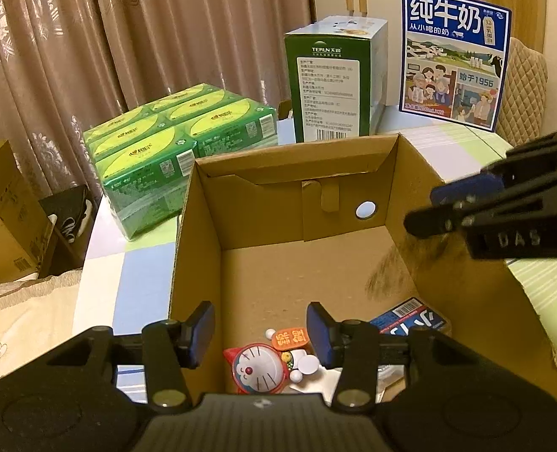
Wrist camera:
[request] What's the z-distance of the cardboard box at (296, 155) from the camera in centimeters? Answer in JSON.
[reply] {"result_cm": 29.6}
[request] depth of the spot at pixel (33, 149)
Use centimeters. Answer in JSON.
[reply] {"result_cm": 116.6}
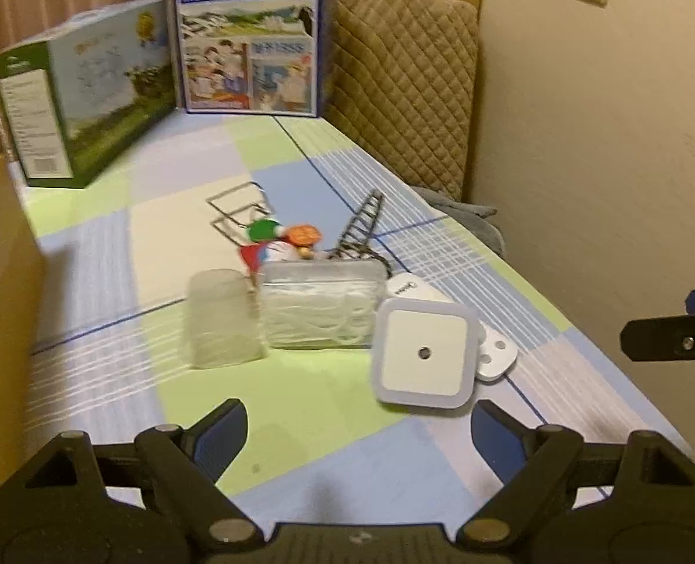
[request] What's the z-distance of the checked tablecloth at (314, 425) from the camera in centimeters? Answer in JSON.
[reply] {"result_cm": 26.2}
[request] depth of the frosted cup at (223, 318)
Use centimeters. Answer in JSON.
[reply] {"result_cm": 32.6}
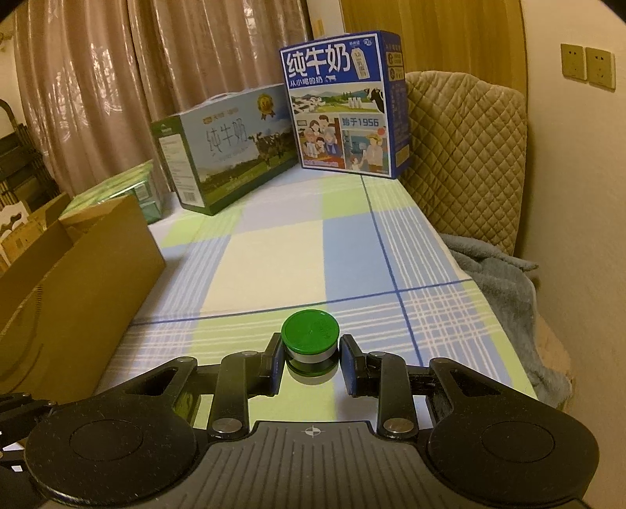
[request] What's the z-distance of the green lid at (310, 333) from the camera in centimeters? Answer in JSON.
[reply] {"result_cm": 13.3}
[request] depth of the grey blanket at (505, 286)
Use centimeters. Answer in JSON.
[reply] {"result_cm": 54.6}
